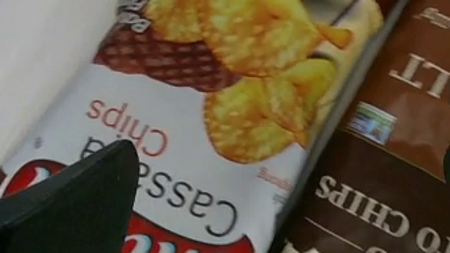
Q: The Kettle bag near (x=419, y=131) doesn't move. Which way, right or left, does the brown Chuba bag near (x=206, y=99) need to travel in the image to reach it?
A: right
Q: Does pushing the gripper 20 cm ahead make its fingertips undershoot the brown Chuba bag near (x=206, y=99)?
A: no
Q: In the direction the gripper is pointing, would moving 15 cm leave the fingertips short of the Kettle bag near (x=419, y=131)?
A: no
